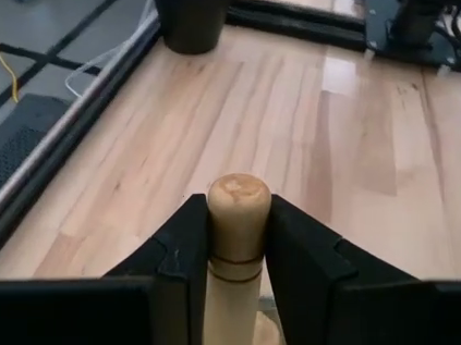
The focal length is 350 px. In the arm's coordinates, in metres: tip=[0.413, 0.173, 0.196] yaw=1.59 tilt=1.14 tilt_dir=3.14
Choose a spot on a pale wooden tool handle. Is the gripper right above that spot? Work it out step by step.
Pale wooden tool handle: pixel (239, 197)
Spot straight below the gripper: (237, 213)
Offset right in the image ≈ -0.001 m
Offset up in the image ≈ -0.008 m (measured in the arm's xy plane; from this camera angle, the point appears above the landing spot)
Image right, in the arm's axes = (cos(yaw), sin(yaw)) = (cos(1.59), sin(1.59)) = (-0.019, 1.000)
Image up, in the arm's axes = (-sin(yaw), cos(yaw)) = (-1.000, -0.019)
Move = offset right * image right + offset up * image up = -0.001 * (-0.019, 1.000) + (-0.008) * (-1.000, -0.019) = (0.008, -0.001) m
Goal = tip + move = (0.413, 0.173) + (0.008, -0.001) = (0.421, 0.172) m
Length of the move = sqrt(0.008^2 + (-0.001)^2) = 0.008 m
Lined up (within 0.02 m)? 0.008 < 0.02, so yes
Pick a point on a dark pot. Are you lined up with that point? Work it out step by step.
Dark pot: pixel (193, 9)
Spot straight below the gripper: (237, 213)
Offset right in the image ≈ -0.021 m
Offset up in the image ≈ 0.382 m
Image right, in the arm's axes = (cos(yaw), sin(yaw)) = (cos(1.59), sin(1.59)) = (-0.019, 1.000)
Image up, in the arm's axes = (-sin(yaw), cos(yaw)) = (-1.000, -0.019)
Move = offset right * image right + offset up * image up = -0.021 * (-0.019, 1.000) + 0.382 * (-1.000, -0.019) = (-0.382, -0.028) m
Goal = tip + move = (0.413, 0.173) + (-0.382, -0.028) = (0.031, 0.145) m
Length of the move = sqrt((-0.382)^2 + (-0.028)^2) = 0.383 m
Lined up (within 0.02 m)? 0.383 >= 0.02, so no
